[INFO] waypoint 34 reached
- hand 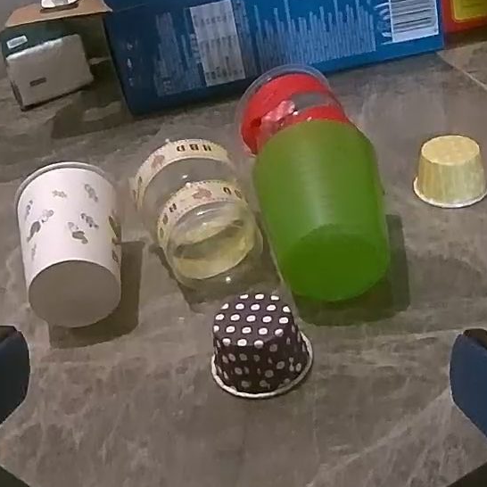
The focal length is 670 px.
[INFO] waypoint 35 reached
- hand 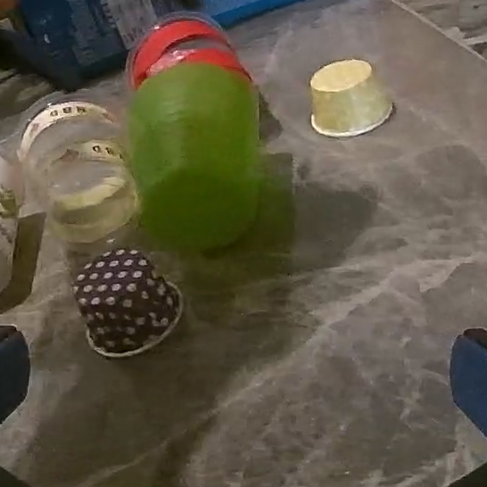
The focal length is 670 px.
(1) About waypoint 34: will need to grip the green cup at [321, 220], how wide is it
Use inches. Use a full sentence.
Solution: A gripper closing on the green cup at [321, 220] needs an opening of about 2.4 in.
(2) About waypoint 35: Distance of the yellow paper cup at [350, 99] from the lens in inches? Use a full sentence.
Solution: Relative to the camera, the yellow paper cup at [350, 99] sits at a depth of 14.3 in.
